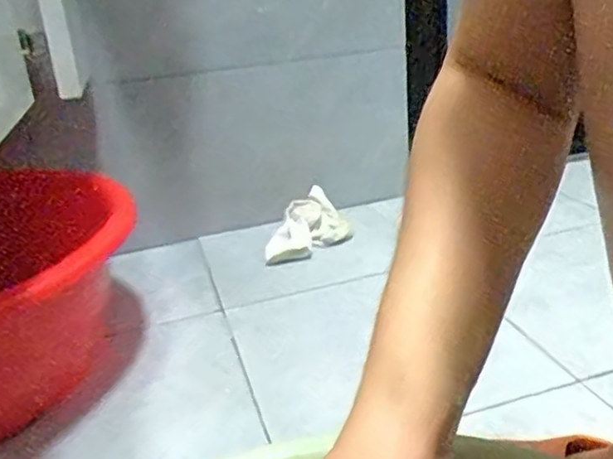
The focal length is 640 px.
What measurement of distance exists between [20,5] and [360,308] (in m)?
0.495

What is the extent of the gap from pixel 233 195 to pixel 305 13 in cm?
32.5

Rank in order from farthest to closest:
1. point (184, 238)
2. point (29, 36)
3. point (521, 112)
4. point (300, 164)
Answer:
point (300, 164)
point (184, 238)
point (29, 36)
point (521, 112)

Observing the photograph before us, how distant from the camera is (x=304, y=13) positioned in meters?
1.050

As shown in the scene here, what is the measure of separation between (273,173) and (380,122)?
0.238 metres

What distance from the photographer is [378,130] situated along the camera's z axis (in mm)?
1172

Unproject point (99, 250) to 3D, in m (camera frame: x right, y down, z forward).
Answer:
(-0.196, 0.020, 0.601)

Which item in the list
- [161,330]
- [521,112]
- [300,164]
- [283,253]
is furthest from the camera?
[300,164]

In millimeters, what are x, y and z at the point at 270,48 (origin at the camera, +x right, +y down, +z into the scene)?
(-59, -293, 1027)

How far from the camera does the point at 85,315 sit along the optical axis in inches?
26.19

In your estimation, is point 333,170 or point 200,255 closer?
point 200,255

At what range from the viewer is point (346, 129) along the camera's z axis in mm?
1148

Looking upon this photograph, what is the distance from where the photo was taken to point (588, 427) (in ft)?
1.881

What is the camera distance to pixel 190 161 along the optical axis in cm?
101.1

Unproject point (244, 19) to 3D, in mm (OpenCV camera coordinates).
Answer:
(-96, -324, 978)

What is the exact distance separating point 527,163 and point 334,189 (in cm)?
81.6

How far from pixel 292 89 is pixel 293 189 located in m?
0.171

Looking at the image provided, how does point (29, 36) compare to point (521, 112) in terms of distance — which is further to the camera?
point (29, 36)

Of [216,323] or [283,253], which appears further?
[283,253]

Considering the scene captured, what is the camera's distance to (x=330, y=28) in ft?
3.555

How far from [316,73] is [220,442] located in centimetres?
69.8

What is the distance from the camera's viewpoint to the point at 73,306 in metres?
0.639

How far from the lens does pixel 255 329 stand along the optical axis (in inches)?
30.26
